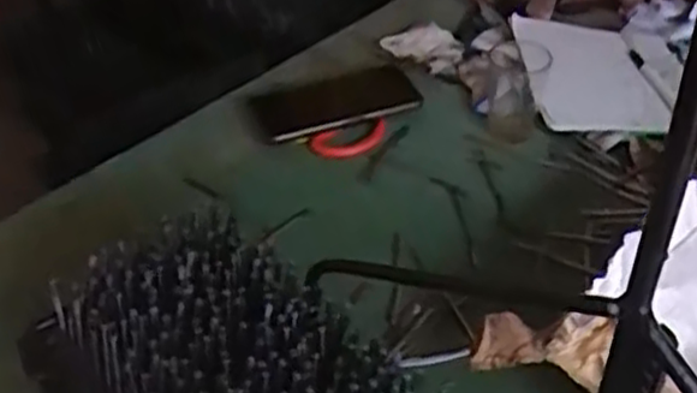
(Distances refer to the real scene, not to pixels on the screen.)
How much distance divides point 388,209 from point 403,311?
0.122 meters

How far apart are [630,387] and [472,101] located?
1.804ft

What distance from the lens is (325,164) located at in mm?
799

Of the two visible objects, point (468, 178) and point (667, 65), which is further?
point (667, 65)

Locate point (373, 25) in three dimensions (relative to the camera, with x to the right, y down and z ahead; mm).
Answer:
(29, -199, 979)

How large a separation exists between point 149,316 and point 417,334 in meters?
0.220

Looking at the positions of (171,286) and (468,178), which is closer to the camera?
(171,286)

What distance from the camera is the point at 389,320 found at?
24.87 inches

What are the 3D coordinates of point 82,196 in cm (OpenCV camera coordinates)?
(-24.3, 0.0, 77.5)

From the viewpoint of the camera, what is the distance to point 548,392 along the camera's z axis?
1.709ft

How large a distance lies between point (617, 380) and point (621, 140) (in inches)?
19.40

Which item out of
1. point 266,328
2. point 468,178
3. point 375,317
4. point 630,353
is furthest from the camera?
point 468,178

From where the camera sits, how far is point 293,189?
78.2 cm

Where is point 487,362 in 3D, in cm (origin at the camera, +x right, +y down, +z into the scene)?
(9.3, 11.1, 55.0)

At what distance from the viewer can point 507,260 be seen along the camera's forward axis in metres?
0.665

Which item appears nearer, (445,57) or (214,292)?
(214,292)

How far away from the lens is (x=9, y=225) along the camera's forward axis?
2.389 ft

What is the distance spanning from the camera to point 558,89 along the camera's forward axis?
31.12 inches

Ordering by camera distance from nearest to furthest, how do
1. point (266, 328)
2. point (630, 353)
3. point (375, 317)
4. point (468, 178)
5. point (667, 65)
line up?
point (630, 353)
point (266, 328)
point (375, 317)
point (468, 178)
point (667, 65)

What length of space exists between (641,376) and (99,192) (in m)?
0.575

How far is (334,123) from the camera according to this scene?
81.3cm

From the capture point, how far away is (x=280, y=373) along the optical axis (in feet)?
1.388

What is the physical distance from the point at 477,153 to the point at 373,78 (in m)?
0.131
